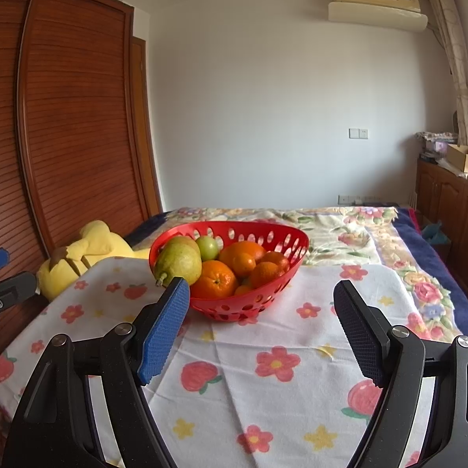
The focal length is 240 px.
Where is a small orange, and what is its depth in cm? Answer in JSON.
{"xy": [266, 271], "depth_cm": 31.2}
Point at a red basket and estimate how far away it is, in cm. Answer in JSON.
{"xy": [284, 239], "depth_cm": 42.5}
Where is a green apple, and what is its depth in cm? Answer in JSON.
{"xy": [207, 244], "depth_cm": 40.5}
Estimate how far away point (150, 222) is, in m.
1.35
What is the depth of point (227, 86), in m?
1.91
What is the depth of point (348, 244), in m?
1.06
